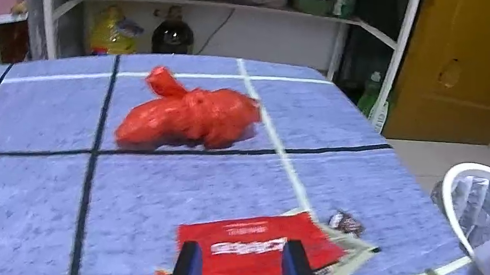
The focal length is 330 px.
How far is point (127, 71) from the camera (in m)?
0.383
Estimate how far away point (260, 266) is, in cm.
17.5
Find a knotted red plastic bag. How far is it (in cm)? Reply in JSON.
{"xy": [216, 117], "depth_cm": 26.9}
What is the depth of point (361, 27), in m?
1.113
